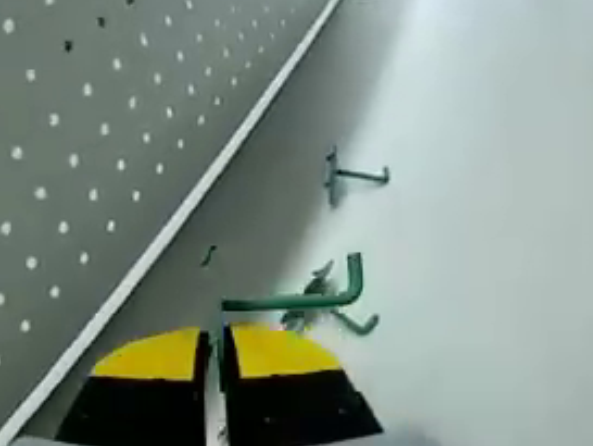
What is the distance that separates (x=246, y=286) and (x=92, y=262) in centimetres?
9.2

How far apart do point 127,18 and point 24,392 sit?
0.221 metres

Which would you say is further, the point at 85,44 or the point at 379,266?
the point at 379,266

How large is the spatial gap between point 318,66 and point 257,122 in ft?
0.329

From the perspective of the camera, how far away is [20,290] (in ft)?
0.654

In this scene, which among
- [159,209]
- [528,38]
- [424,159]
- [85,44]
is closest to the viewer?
[85,44]

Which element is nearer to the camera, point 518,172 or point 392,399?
point 392,399

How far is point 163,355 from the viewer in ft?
0.323

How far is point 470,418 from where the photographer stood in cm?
20.4

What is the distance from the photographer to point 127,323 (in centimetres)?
26.6

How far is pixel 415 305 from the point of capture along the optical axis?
25.3 cm

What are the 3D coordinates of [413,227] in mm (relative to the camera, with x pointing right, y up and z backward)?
(75, -5, -288)

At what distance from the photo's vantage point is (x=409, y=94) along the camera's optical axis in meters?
0.379

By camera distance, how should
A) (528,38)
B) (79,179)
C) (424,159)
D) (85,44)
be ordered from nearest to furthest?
(85,44) < (79,179) < (424,159) < (528,38)

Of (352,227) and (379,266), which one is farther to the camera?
(352,227)

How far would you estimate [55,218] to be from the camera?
0.690 ft

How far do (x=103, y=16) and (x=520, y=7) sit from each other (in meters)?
0.471

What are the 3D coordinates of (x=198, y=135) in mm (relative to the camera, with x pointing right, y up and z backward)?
(-68, 60, -313)

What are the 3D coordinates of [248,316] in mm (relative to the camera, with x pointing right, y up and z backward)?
(-26, -54, -262)

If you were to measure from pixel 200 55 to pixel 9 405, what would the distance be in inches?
10.04

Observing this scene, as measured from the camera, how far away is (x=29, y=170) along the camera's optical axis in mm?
187

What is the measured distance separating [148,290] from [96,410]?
21.5 cm

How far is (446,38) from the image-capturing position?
431mm
